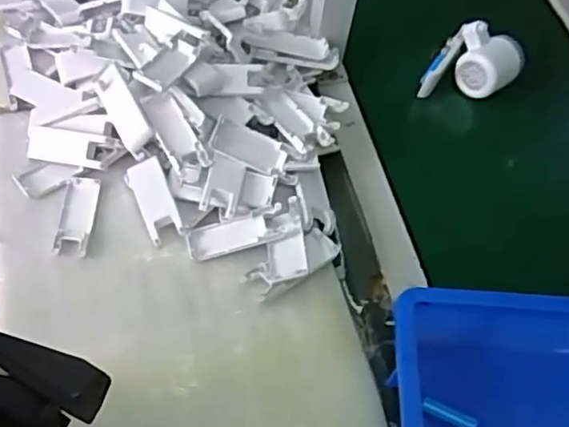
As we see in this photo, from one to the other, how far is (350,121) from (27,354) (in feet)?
1.83

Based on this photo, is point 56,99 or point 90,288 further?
point 56,99

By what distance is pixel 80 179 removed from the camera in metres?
0.69

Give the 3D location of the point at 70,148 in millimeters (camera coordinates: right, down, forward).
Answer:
(-248, -76, 695)

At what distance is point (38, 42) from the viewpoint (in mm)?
794

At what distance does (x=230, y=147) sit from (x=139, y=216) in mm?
123

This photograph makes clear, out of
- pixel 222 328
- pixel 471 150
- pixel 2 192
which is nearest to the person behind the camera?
pixel 222 328

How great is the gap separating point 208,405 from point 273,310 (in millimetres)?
118

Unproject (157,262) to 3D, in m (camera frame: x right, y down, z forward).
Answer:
(-0.136, 0.052, 0.642)

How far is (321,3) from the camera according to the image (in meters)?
0.78

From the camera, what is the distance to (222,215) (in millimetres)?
674

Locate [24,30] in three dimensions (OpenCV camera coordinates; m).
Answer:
(-0.350, -0.245, 0.817)

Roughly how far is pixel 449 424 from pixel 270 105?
38.3 cm

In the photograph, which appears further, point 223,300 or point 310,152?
point 310,152

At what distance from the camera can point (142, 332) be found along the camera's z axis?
59.5cm

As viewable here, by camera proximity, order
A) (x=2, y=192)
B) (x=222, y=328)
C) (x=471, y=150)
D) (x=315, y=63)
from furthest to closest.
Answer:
(x=471, y=150)
(x=315, y=63)
(x=2, y=192)
(x=222, y=328)

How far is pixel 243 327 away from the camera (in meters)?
0.60

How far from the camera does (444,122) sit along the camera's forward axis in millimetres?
887

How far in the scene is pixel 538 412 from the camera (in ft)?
1.96

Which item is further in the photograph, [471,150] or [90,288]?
[471,150]

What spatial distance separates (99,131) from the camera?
701 mm

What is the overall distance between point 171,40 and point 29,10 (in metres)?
0.28

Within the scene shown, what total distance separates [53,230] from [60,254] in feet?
0.10
